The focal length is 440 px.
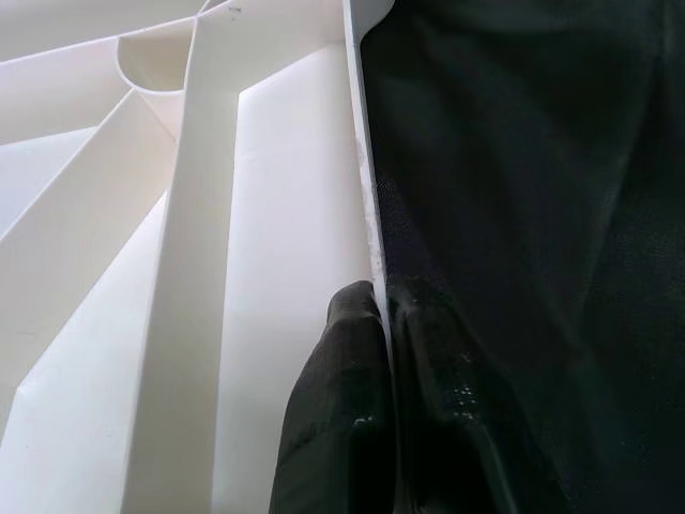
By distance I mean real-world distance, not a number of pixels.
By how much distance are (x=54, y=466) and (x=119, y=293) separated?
0.055 meters

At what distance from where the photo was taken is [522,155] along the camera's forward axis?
14.4 centimetres

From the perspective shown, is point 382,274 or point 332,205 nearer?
point 382,274

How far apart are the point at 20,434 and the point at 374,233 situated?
125 millimetres

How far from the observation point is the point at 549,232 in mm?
129

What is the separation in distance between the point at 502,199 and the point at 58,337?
0.502 ft

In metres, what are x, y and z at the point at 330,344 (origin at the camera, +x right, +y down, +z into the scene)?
(-0.002, 0.014, 0.071)

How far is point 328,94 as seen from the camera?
0.172 metres

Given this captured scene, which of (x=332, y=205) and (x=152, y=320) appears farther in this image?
(x=332, y=205)

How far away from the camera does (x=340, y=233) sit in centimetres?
14.3

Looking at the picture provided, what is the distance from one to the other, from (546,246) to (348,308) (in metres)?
0.075

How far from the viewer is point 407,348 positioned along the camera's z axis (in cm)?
7.0

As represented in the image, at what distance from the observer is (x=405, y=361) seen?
0.070m

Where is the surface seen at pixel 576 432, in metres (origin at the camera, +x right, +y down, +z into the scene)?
(0.054, 0.041, 0.102)

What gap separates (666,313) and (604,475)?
0.151 ft

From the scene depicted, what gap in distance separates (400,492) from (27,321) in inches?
5.15

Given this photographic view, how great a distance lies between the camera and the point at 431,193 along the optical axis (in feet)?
0.468

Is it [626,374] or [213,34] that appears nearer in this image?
[626,374]

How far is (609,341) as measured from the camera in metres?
0.111

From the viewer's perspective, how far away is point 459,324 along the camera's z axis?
74 mm

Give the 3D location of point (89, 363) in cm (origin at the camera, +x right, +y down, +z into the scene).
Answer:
(-8.3, 3.4, 14.1)
